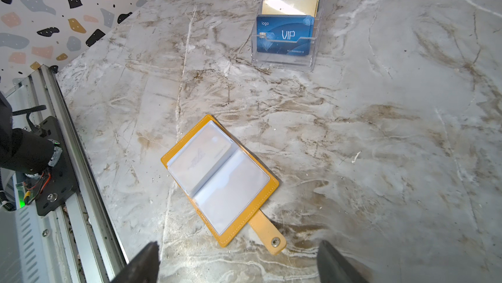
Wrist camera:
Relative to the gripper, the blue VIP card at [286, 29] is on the right.
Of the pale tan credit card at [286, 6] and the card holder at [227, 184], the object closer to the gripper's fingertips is the card holder.
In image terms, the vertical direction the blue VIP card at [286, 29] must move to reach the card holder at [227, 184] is down.
